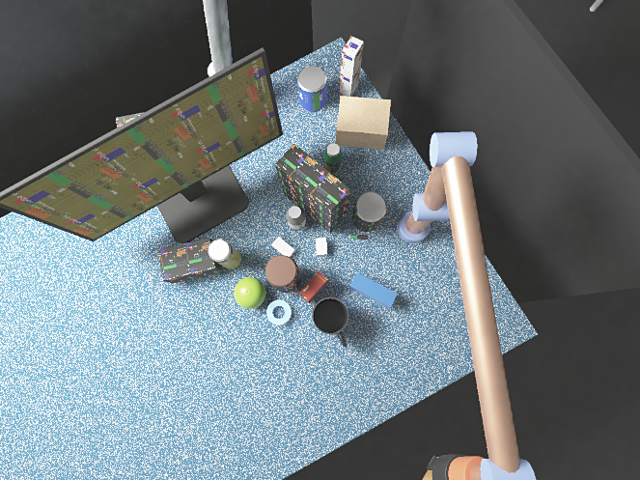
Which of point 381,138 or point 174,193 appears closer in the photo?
point 174,193

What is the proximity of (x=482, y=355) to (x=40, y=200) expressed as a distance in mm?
804

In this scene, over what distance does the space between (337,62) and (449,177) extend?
62.9cm

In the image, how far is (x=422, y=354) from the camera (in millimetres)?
1040

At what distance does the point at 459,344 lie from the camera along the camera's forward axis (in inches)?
41.11

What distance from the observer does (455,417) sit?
6.155ft

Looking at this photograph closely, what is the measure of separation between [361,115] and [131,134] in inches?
22.32

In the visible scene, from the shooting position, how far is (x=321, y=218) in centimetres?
102.1

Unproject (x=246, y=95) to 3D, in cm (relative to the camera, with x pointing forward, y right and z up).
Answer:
(80.5, -14.0, 27.5)

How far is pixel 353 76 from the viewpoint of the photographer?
108.3cm

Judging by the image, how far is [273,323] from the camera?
1.039 metres

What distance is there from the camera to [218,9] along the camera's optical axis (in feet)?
2.650

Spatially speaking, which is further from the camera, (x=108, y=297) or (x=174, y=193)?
(x=108, y=297)

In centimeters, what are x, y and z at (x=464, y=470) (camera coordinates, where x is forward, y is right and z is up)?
(75.7, 25.0, -39.9)

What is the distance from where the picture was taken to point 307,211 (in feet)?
3.519

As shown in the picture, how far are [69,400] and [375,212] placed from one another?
87.8 cm
